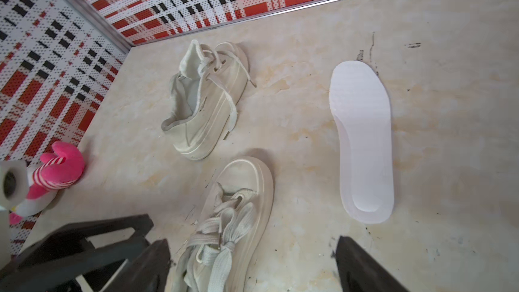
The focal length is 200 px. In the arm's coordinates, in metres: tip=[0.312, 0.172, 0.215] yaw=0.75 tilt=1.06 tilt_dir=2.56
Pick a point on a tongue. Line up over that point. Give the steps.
Tongue: pixel (190, 63)
Where the gripper would land: (312, 267)
Error right in the picture: about -0.144 m
Error up in the picture: about 0.281 m
Picture right, in the arm's axes = (cos(yaw), sin(yaw)) = (cos(0.75), sin(0.75)) = (0.732, 0.682)
Picture up, in the arm's axes = (-sin(yaw), cos(yaw)) = (-0.682, 0.732)
Move = error right * picture right + error up * picture up = -0.144 * (0.732, 0.682) + 0.281 * (-0.682, 0.732) = (-0.297, 0.107) m
Goal = tip + move = (0.312, 0.172) + (-0.297, 0.107) = (0.015, 0.279) m
Distance to move = sqrt((-0.297)^2 + 0.107^2) = 0.316 m
Lined up before the move (within 0.02 m)? 0.316 >= 0.02, so no
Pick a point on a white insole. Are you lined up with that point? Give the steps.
White insole: pixel (357, 95)
Where the gripper would land: (312, 267)
Error right in the picture: about 0.104 m
Error up in the picture: about 0.219 m
Picture right, in the arm's axes = (cos(yaw), sin(yaw)) = (cos(0.75), sin(0.75)) = (0.732, 0.682)
Picture up, in the arm's axes = (-sin(yaw), cos(yaw)) = (-0.682, 0.732)
Move = error right * picture right + error up * picture up = 0.104 * (0.732, 0.682) + 0.219 * (-0.682, 0.732) = (-0.073, 0.231) m
Goal = tip + move = (0.312, 0.172) + (-0.073, 0.231) = (0.239, 0.403) m
Distance to move = sqrt((-0.073)^2 + 0.231^2) = 0.242 m
Lined up (within 0.02 m)? 0.242 >= 0.02, so no
